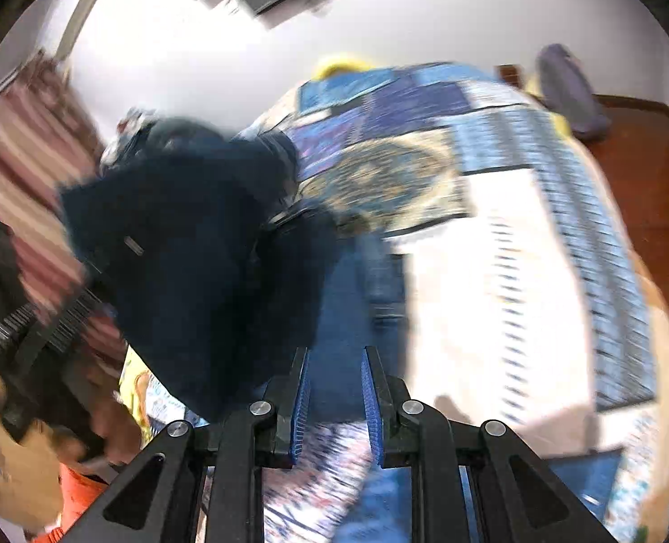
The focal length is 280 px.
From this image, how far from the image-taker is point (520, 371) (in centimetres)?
15.6

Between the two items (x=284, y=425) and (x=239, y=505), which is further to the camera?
(x=284, y=425)

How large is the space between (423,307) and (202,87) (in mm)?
1732

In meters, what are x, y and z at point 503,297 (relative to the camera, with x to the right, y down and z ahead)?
(0.135, 0.020, 0.190)

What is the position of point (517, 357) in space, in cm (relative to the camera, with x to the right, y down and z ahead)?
(13.4, 6.1, 16.2)

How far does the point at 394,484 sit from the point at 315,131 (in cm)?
63.5

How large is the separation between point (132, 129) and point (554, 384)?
204.5 centimetres

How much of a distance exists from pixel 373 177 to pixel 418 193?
0.064 meters

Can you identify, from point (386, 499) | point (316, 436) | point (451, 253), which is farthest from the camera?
point (451, 253)

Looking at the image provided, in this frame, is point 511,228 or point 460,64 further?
point 460,64

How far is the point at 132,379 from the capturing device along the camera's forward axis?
0.439 metres

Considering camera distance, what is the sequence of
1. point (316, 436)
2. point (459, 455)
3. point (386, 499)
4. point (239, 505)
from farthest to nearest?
point (316, 436), point (386, 499), point (459, 455), point (239, 505)

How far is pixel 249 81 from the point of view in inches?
47.83

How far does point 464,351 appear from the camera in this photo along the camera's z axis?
192 mm

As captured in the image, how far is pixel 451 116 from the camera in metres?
0.343

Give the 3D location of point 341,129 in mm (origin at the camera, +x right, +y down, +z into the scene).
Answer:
(15, -299, 526)

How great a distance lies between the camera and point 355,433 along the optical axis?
195 millimetres

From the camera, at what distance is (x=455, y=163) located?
0.978 feet

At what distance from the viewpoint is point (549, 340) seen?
15.1cm

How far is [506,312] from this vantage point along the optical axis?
18.4cm

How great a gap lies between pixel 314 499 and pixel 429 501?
17.7 cm

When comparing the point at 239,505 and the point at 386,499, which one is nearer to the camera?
the point at 239,505

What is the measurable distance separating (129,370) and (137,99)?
1.819 metres
